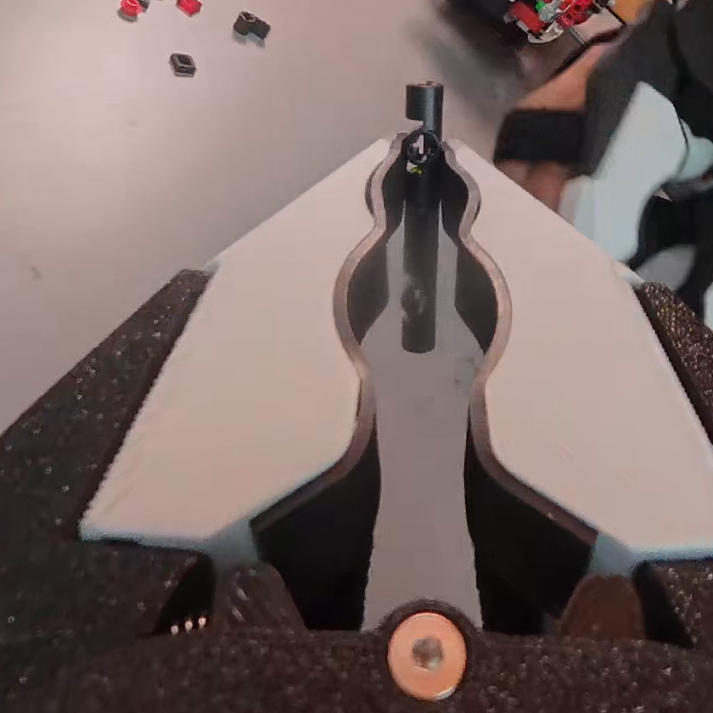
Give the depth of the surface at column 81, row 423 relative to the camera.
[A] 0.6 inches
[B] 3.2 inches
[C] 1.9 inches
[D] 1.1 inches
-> B
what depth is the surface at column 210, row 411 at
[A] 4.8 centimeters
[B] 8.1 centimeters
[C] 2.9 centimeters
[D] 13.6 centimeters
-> B
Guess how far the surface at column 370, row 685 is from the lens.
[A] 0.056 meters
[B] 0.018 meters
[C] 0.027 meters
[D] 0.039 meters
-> A
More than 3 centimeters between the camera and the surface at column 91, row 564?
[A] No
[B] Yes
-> B
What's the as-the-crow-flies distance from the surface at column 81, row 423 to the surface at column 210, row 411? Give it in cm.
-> 1.4 centimeters.
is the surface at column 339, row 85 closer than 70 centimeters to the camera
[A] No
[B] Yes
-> B
